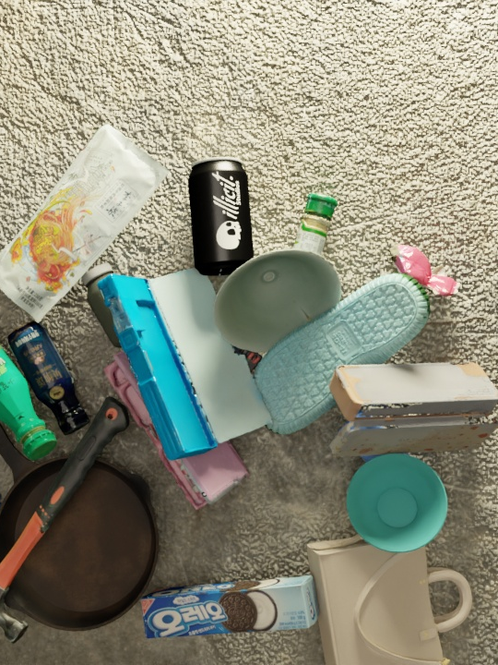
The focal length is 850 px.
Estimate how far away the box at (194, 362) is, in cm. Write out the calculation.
Opposite edges: (118, 273), (193, 456)
Real span ~ 25.5 cm
Span in pixels = sqrt((193 - 118)**2 + (456 - 273)**2) = 198 px
Distance from the camera = focal length * real span / span in pixels = 850 * 25.5 / 198 = 109.5 cm
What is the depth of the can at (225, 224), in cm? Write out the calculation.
Opposite edges: (216, 159), (225, 275)
Real span ~ 15.6 cm
Span in pixels = sqrt((225 - 216)**2 + (275 - 159)**2) = 116 px
Distance from the camera = focal length * real span / span in pixels = 850 * 15.6 / 116 = 114.3 cm
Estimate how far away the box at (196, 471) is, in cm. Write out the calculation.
Opposite edges: (118, 351), (218, 500)
Real span ~ 23.6 cm
Span in pixels = sqrt((218 - 118)**2 + (500 - 351)**2) = 179 px
Distance from the camera = focal length * real span / span in pixels = 850 * 23.6 / 179 = 112.1 cm
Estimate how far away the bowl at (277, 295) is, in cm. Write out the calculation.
Opposite edges: (221, 334), (329, 262)
Real span ~ 17.0 cm
Span in pixels = sqrt((329 - 221)**2 + (334 - 262)**2) = 130 px
Distance from the camera = focal length * real span / span in pixels = 850 * 17.0 / 130 = 111.2 cm
